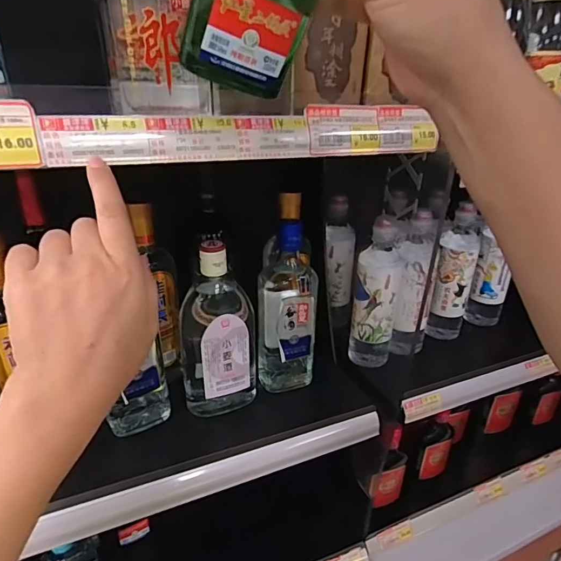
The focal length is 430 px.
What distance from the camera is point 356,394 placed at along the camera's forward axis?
607 millimetres

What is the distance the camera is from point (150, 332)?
0.28m

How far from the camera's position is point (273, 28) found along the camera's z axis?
24.3cm

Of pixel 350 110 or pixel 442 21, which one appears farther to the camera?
pixel 350 110

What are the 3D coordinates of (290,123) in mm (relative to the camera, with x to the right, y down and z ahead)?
(8, -123, 350)

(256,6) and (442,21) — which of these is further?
(256,6)

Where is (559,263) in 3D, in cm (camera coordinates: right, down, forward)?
(15.4, -0.9, 23.6)

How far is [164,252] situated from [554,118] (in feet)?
1.45

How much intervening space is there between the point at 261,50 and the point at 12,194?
0.38 meters

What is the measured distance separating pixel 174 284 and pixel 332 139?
29.8cm

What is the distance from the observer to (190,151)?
321 mm

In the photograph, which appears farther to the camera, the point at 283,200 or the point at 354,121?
the point at 283,200

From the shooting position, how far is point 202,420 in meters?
0.55

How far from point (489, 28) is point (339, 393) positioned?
0.50 m

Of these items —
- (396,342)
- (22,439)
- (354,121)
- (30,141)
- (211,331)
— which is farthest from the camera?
(396,342)

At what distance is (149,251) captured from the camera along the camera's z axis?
53.7cm

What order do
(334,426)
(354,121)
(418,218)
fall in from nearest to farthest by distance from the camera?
(354,121)
(334,426)
(418,218)

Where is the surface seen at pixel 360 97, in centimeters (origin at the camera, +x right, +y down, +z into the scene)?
(7.1, -16.1, 39.4)

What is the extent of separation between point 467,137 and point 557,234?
7.1 cm

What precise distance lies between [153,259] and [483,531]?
2.599 ft

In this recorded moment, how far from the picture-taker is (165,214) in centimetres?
54.4

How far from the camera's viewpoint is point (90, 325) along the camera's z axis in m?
0.25

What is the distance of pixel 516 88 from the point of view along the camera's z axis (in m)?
0.21
